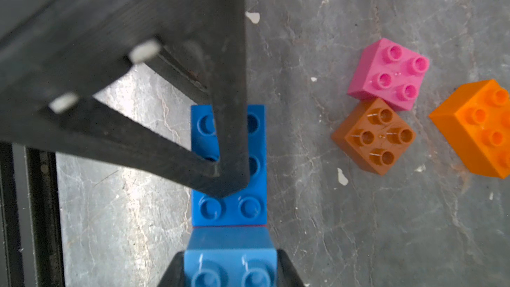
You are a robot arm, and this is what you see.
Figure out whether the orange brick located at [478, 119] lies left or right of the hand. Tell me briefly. Easy: right.
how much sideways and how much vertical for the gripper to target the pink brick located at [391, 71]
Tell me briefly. 3.8 inches right and 2.1 inches up.
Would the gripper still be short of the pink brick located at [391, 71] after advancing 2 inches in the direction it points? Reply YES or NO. YES.
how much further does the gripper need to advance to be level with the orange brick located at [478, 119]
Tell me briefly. 2.6 inches in the pointing direction.
